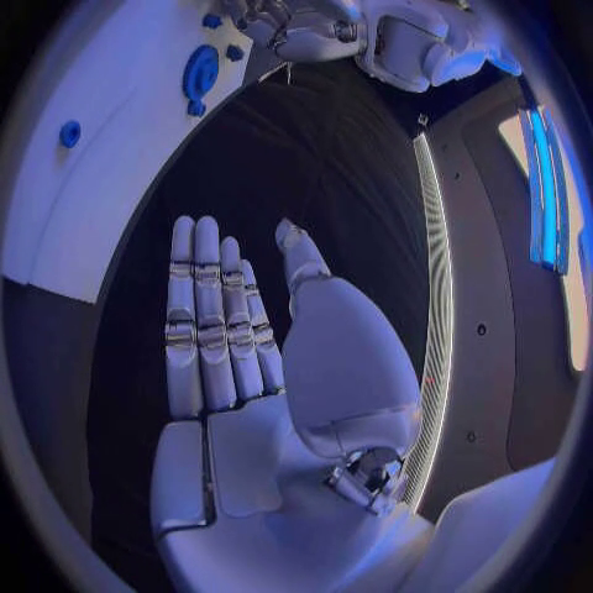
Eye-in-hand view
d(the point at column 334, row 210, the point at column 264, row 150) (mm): 379
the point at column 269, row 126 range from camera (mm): 618
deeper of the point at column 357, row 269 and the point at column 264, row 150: point at column 357, row 269
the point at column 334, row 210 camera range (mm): 724
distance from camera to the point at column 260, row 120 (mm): 598
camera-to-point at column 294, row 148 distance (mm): 667
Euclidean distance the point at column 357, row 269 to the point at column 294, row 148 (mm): 551
